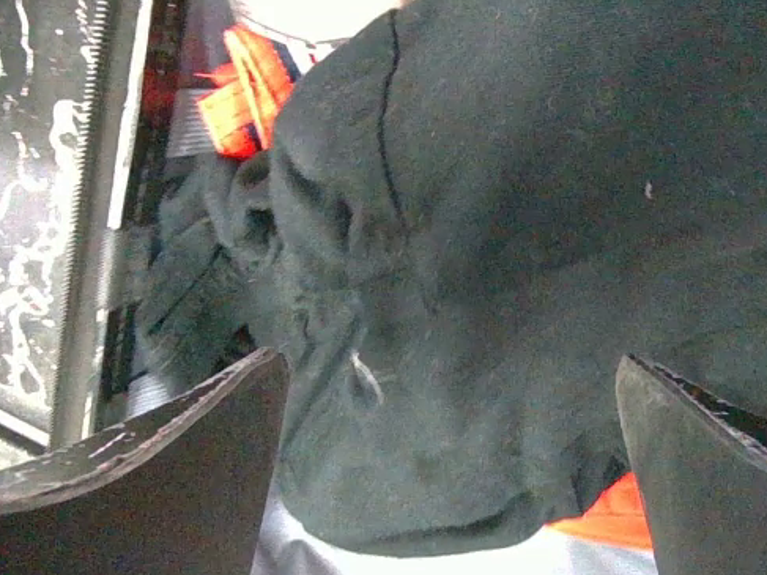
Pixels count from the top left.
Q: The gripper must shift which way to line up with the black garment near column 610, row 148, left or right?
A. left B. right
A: B. right
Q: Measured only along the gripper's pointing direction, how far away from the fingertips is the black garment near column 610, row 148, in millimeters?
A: 18 millimeters
